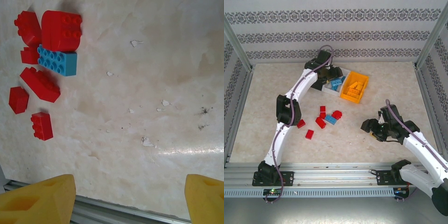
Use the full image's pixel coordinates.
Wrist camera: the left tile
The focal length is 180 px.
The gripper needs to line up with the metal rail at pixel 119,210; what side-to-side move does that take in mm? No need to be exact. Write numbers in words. Fifteen millimetres to the left.
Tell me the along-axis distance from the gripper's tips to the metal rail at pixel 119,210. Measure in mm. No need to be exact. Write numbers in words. One hundred thirty-four millimetres.
